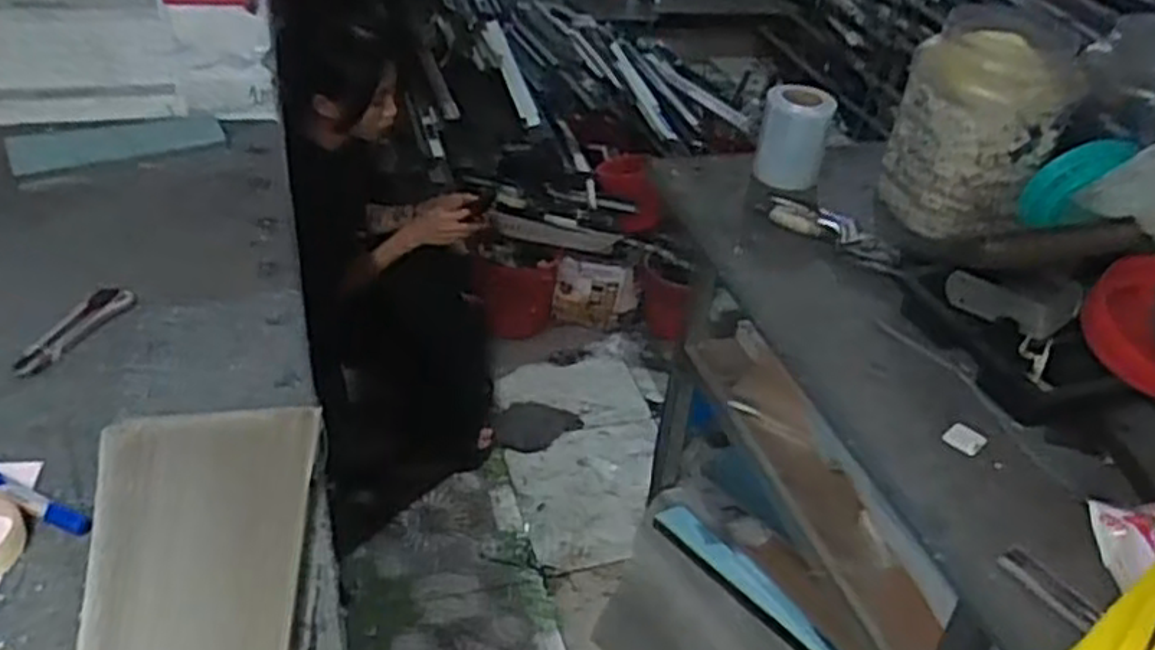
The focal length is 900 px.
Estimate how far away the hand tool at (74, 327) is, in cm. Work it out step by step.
Edges: (13, 371), (127, 289)
Actual span across the view: about 14.3 cm
Span in pixels = sqrt((127 - 13)^2 + (371 - 289)^2) = 140 px
Depth = focal length * actual span / span in pixels = 900 * 14.3 / 140 = 91.9 cm
